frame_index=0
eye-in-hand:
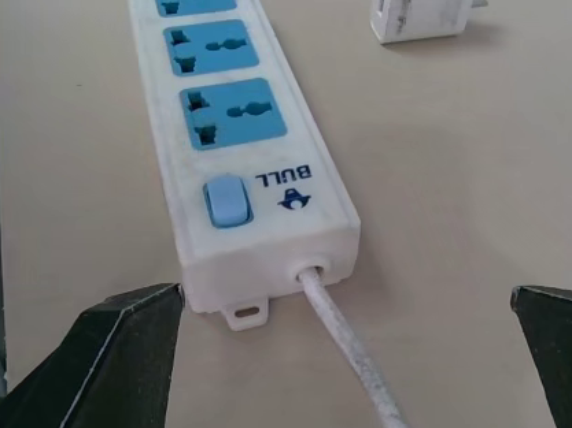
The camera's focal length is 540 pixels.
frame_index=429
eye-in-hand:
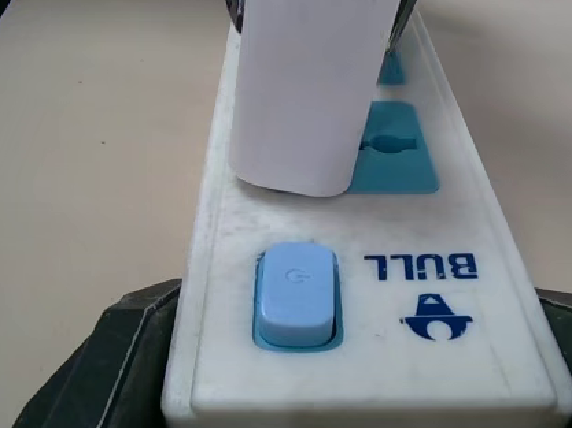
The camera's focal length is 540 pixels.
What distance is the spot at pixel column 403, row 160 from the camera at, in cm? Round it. 10cm
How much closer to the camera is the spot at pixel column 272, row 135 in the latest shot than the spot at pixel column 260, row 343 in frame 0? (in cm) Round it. 7cm
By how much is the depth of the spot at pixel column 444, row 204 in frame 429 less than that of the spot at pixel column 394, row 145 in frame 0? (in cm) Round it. 12cm
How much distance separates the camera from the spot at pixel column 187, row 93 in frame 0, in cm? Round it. 18cm
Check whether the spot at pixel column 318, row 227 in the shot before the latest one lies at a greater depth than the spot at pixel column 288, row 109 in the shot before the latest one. no
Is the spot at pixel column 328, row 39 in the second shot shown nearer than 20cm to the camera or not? yes
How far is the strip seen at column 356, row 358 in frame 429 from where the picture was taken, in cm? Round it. 7cm
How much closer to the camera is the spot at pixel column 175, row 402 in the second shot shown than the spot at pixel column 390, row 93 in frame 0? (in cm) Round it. 16cm
